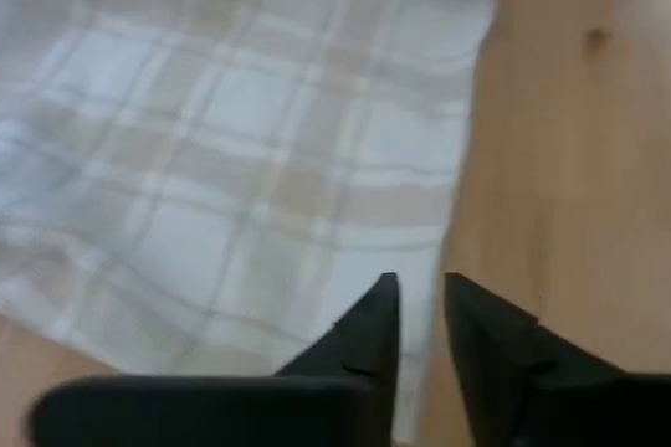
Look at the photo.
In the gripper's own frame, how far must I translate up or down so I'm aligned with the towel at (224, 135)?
Move the gripper 3.3 centimeters up.
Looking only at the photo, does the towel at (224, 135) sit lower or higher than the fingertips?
In the photo, the towel at (224, 135) appears higher than the fingertips.
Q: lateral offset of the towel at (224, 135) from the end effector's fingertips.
Something like 8.1 centimeters to the left.
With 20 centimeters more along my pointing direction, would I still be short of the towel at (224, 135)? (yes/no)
no
